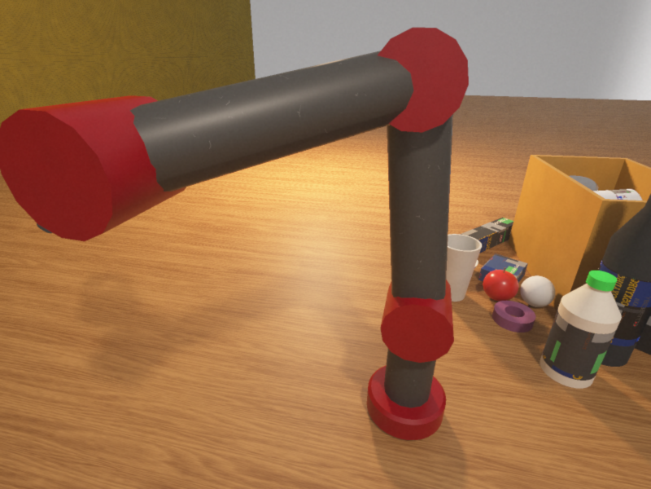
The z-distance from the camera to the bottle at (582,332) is 19.3 inches.
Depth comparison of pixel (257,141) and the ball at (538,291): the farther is the ball at (538,291).
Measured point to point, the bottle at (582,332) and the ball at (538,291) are 7.3 inches apart.
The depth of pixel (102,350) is 23.0 inches.
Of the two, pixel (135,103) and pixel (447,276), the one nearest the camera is pixel (135,103).
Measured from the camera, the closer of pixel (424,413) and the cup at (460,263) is pixel (424,413).
